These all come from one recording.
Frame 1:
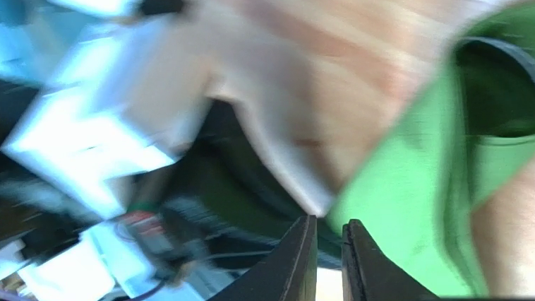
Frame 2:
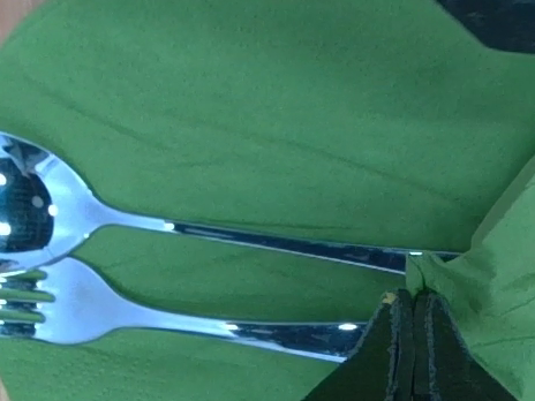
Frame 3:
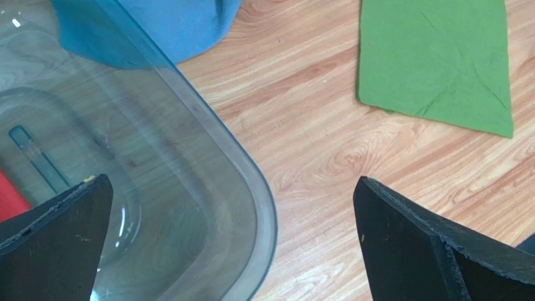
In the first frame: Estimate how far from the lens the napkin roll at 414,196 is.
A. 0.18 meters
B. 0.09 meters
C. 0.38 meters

A.

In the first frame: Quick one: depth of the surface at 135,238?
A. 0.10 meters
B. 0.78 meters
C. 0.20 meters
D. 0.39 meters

C.

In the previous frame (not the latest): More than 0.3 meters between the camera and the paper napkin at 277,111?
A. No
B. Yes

A.

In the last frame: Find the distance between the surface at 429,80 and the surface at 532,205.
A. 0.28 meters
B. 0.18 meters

B.

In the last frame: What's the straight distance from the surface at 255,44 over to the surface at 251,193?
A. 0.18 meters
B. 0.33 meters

A.

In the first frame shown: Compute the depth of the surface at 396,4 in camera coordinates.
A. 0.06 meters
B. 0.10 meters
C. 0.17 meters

C.

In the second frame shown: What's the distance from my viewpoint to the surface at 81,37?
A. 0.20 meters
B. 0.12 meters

A.

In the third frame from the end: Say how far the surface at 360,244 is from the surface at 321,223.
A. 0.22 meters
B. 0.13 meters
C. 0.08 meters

B.

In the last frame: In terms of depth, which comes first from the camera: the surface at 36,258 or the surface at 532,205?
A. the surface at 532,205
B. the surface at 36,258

B.

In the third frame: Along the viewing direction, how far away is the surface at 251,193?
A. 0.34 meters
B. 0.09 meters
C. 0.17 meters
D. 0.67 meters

A.

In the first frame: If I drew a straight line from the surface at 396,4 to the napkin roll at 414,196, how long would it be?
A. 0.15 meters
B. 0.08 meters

B.

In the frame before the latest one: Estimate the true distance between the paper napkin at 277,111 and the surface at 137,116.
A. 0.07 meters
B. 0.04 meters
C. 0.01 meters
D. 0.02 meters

B.

